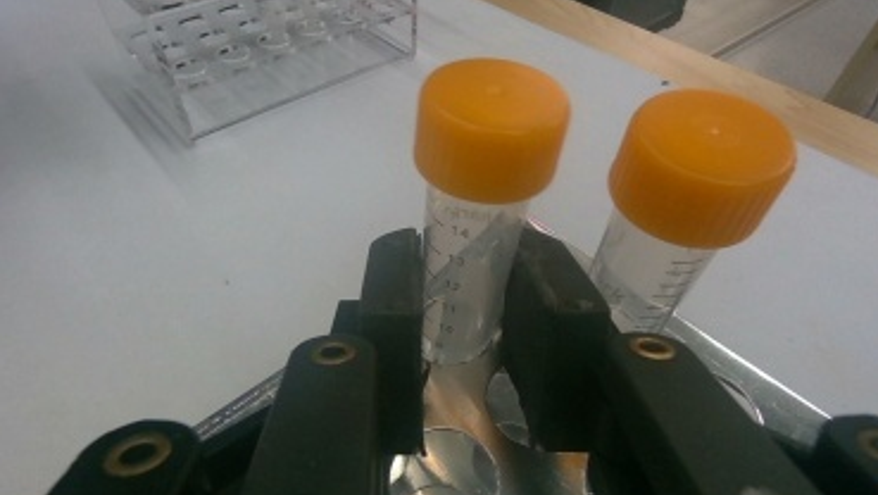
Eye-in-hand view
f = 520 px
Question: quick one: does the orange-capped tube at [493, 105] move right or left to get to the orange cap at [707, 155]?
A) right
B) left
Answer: A)

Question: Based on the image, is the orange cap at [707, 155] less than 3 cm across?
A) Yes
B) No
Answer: A)

